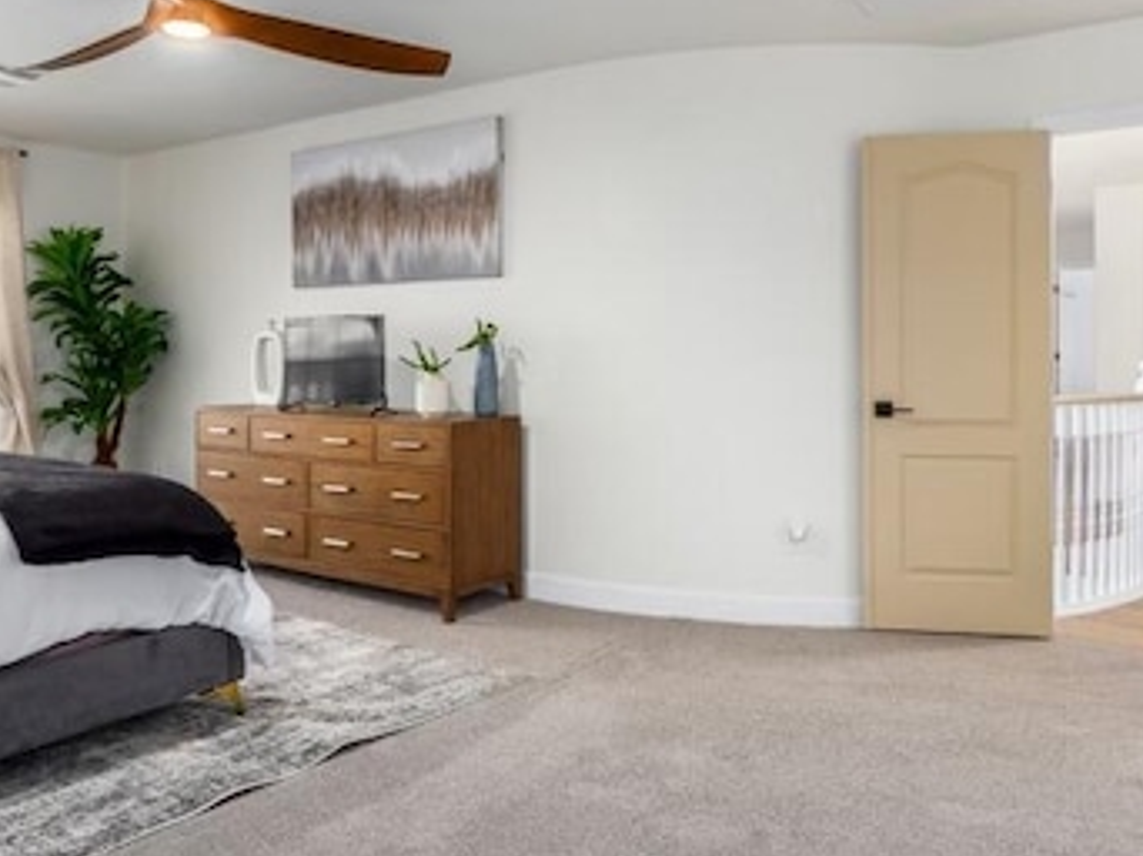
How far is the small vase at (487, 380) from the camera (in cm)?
476.6
